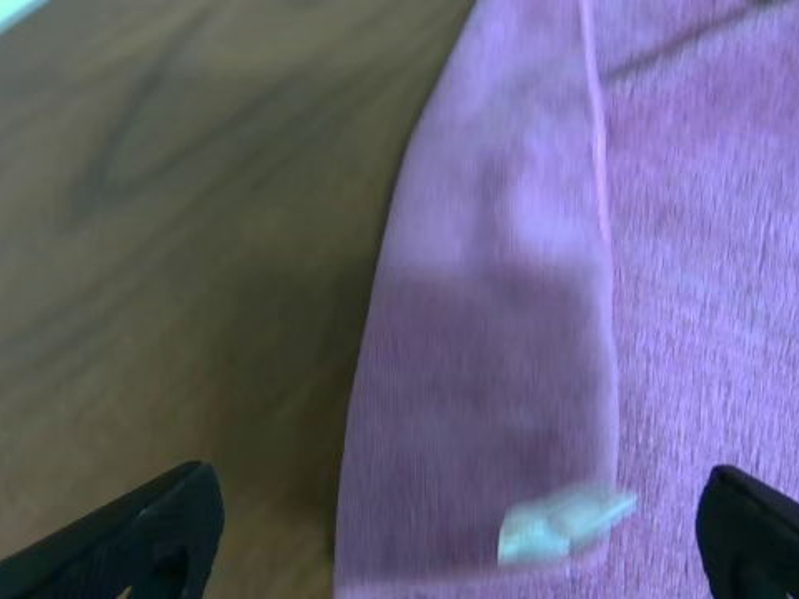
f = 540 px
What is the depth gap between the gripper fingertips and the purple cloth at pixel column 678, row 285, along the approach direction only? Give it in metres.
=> The fingertips would come level with the purple cloth at pixel column 678, row 285 after a forward move of 0.102 m.
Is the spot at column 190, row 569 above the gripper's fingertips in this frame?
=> No.
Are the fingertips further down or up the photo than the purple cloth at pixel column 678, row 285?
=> The fingertips are further down in the photo.
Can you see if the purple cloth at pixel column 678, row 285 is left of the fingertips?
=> No
